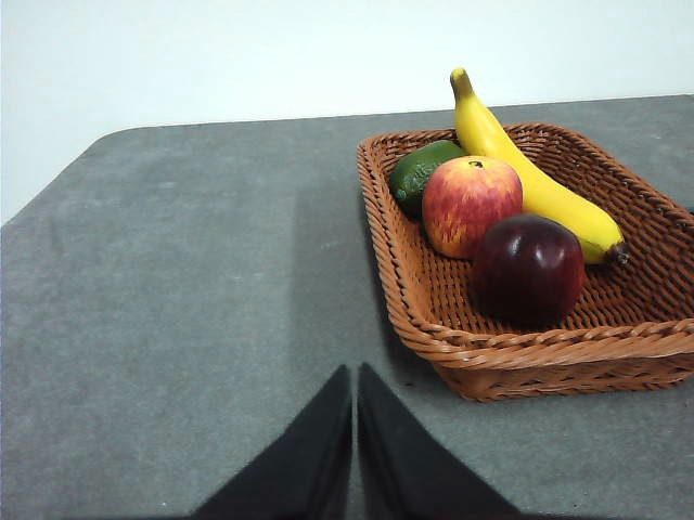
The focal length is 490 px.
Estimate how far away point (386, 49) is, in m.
0.668
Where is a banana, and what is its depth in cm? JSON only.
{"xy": [483, 135], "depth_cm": 40.2}
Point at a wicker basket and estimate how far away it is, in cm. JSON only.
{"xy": [625, 338], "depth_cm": 21.3}
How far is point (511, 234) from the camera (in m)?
0.278
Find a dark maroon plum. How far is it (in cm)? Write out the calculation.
Pixel: (528, 271)
Edge pixels: (512, 321), (546, 218)
Size in the image = √((546 - 512)² + (321 - 218)²) = 108 px
True size ≈ 6.2 cm
Distance from the camera = focal length × true size / size in the image = 490 × 6.2 / 108 = 28.1 cm
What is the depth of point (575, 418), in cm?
25.2
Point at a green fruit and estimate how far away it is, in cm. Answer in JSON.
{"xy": [413, 170], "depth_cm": 39.0}
